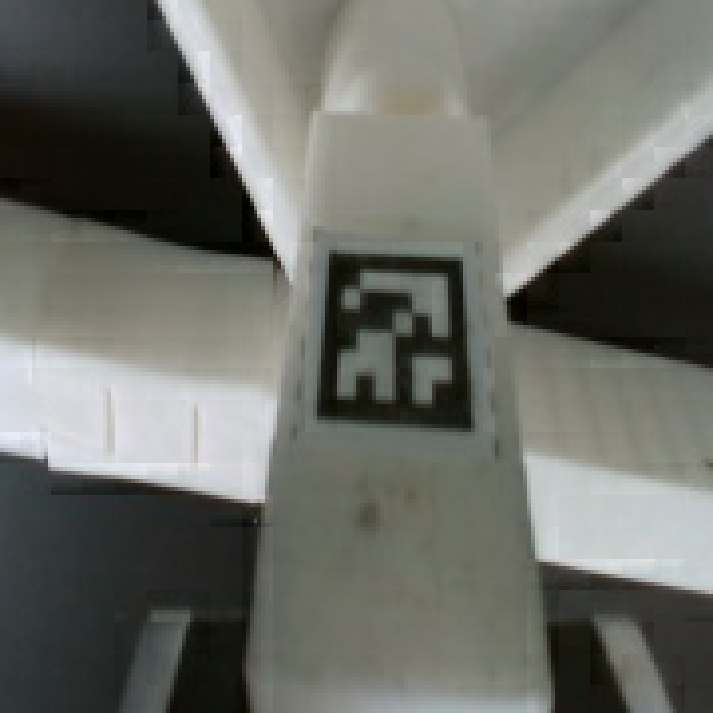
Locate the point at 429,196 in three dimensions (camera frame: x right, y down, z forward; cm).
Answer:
(1.1, -1.4, 9.4)

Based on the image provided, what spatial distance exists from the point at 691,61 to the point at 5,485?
0.655ft

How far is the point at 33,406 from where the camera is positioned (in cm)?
14.4

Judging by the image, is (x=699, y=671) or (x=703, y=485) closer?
(x=703, y=485)

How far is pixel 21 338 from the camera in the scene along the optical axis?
139 mm

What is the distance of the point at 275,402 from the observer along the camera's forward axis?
14.5cm

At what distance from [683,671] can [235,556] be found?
0.534 feet

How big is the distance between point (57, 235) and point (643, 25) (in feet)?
0.464

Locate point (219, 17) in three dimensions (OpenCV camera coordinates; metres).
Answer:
(-0.027, -0.038, 0.122)

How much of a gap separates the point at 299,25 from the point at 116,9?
42 millimetres

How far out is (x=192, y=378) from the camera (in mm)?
143

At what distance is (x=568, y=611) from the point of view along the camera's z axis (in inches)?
8.61

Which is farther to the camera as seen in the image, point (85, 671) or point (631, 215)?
point (85, 671)

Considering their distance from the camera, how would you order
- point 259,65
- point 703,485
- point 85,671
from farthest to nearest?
1. point 85,671
2. point 703,485
3. point 259,65

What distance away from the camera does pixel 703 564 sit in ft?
0.548

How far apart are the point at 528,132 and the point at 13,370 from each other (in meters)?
0.122

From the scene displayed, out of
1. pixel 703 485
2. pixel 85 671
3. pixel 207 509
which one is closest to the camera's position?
pixel 703 485

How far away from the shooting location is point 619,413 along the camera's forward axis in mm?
164

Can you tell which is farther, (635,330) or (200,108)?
(635,330)

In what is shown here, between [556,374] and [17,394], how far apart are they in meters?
0.132

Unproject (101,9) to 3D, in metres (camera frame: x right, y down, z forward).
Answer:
(-0.059, -0.045, 0.142)

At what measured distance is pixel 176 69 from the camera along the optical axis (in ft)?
0.482

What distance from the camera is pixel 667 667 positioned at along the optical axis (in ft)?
0.760
